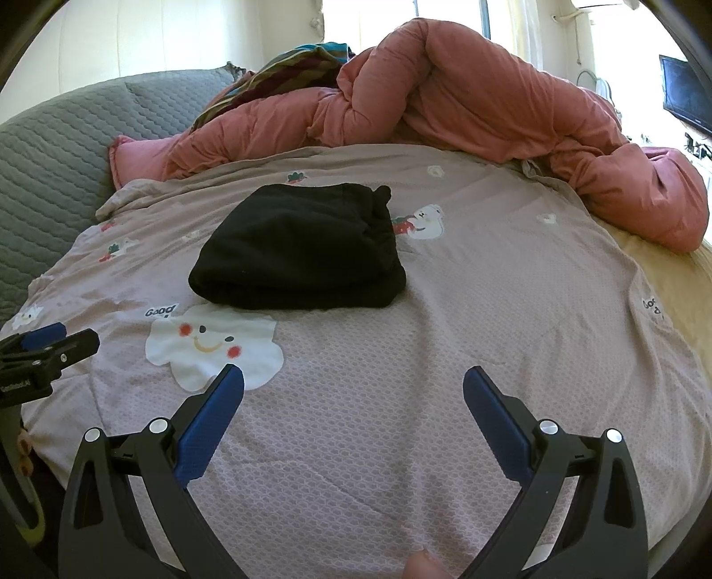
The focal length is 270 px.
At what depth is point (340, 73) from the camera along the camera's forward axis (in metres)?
0.537

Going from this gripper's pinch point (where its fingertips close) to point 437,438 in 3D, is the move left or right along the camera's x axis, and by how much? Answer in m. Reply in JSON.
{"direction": "right", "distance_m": 0.046}

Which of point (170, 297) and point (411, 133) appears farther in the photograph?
point (411, 133)

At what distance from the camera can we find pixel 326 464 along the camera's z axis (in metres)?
0.129

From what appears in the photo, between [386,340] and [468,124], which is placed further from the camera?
[468,124]

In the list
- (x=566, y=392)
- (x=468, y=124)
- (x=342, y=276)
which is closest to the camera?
(x=566, y=392)

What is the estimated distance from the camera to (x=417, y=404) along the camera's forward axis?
15.3 cm

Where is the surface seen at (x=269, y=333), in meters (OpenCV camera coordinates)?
(-0.067, 0.032, 0.209)

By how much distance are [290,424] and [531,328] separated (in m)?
0.195

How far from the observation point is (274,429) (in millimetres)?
145

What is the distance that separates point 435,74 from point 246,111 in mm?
487

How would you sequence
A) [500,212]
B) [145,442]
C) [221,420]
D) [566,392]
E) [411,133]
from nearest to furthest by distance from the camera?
[145,442] < [221,420] < [566,392] < [500,212] < [411,133]

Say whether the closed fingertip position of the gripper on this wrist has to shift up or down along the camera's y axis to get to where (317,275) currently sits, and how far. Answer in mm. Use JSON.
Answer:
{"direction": "up", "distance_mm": 50}

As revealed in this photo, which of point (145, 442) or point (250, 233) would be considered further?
point (250, 233)

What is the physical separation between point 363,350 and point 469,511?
129 millimetres

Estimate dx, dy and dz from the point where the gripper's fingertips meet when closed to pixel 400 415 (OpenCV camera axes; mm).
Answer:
(27, 36, 20)

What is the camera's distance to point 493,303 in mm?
219

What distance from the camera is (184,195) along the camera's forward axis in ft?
1.833

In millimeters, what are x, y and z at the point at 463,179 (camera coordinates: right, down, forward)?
(209, -215, 455)

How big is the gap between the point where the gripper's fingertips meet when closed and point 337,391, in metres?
0.046

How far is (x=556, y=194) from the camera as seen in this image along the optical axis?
40.2 centimetres

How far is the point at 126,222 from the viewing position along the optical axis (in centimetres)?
51.7

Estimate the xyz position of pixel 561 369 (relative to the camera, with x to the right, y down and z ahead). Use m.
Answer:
(0.152, 0.056, 0.152)

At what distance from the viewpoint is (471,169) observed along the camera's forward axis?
0.489 metres

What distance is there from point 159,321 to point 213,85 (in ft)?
5.676

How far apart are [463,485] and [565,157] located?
0.598 metres

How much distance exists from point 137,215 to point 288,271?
0.632 metres
